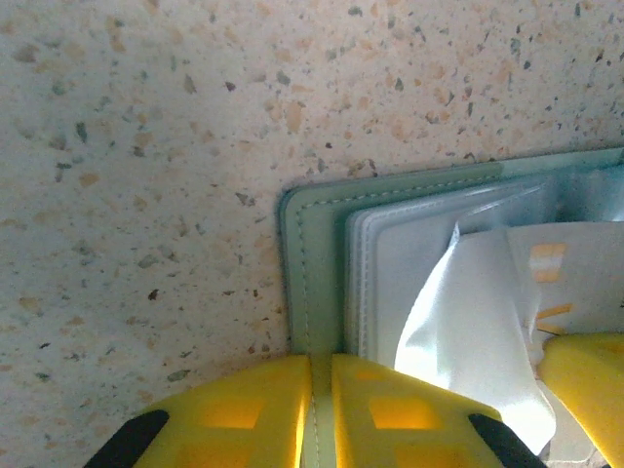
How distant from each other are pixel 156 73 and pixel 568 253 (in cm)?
10.1

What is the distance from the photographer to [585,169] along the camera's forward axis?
105 mm

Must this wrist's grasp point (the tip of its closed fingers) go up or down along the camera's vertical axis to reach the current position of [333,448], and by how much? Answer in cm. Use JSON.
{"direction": "down", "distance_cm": 2.4}

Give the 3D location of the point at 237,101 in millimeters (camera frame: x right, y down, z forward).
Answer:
(-14, -24, 69)

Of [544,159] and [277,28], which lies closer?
[277,28]

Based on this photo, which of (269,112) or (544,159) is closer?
(269,112)

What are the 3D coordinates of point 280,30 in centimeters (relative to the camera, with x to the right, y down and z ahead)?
(-0.6, -3.7, 6.8)

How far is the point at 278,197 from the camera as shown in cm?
7.8

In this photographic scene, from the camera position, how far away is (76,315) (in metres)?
0.07

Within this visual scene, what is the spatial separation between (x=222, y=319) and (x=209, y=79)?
0.157ft

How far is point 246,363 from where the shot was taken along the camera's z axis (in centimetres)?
8.7

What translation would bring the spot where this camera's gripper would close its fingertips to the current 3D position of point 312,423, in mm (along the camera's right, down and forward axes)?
(-1, 14, 4)

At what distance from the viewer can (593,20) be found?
0.314 feet

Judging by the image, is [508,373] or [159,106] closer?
[159,106]

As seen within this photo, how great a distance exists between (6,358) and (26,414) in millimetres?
13

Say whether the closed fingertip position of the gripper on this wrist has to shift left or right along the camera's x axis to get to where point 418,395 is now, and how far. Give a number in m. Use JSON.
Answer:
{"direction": "right", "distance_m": 0.018}

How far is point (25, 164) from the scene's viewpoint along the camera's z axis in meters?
0.06

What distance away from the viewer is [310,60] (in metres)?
0.07

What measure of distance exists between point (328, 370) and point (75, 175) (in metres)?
0.07

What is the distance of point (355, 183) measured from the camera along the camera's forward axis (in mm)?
81

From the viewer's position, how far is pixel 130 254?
7.0 cm

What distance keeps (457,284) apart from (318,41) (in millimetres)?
63

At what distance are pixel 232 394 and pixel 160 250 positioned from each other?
0.03m

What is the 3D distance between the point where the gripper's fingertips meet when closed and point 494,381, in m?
0.05

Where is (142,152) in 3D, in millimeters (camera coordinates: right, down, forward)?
(-30, -14, 66)
